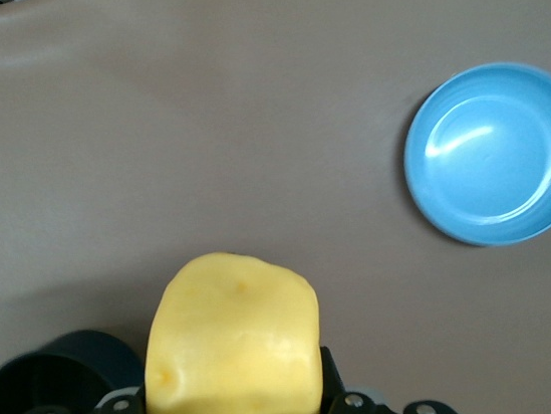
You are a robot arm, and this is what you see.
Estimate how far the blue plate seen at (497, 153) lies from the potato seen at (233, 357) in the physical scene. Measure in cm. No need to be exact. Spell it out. Forty-four centimetres
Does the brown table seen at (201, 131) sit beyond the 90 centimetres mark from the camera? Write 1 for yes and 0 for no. 0
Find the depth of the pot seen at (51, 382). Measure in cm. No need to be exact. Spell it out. Forty-eight centimetres
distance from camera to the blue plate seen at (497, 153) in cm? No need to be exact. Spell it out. Forty-four centimetres
